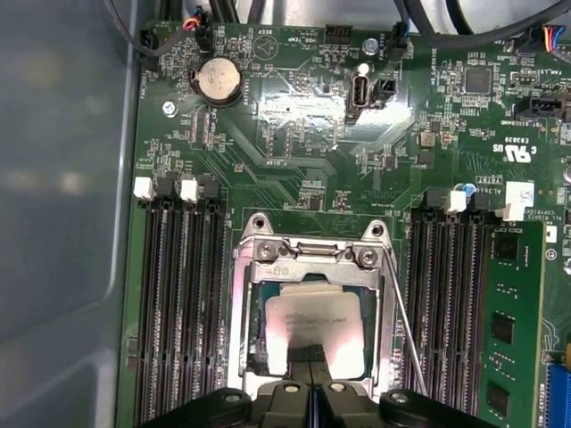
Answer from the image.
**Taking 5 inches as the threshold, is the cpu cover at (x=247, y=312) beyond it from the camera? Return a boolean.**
true

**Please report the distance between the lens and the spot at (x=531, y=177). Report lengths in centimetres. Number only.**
16.6

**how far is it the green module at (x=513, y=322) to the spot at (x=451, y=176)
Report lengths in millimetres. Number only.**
68

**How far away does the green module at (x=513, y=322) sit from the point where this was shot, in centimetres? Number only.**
14.2

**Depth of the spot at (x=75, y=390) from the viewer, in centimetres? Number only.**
14.1

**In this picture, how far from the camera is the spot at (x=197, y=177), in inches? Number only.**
6.7

